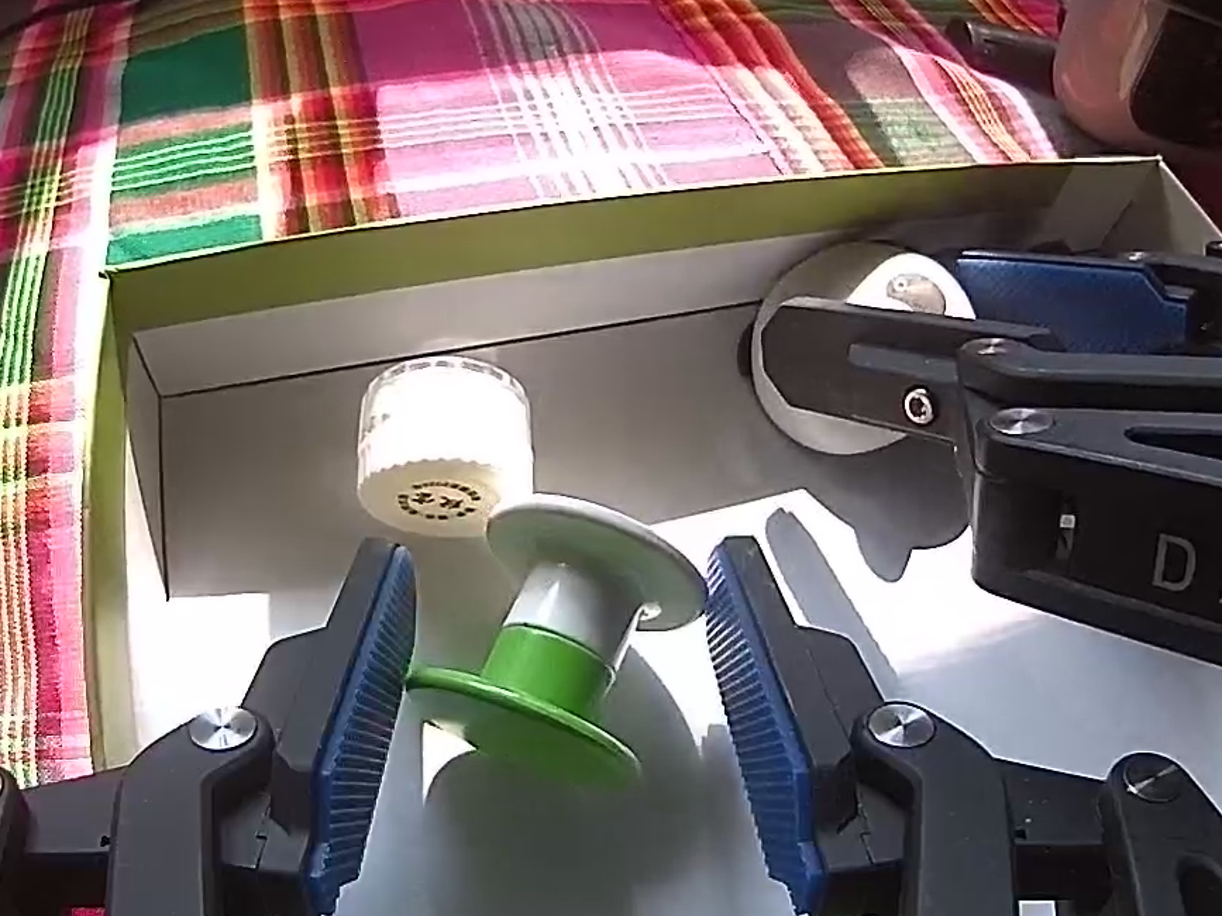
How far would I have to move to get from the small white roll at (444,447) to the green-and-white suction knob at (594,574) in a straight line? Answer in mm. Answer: approximately 29 mm
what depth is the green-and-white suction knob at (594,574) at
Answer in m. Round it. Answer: approximately 0.11 m
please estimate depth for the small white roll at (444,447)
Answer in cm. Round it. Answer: approximately 12 cm
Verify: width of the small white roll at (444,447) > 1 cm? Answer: yes
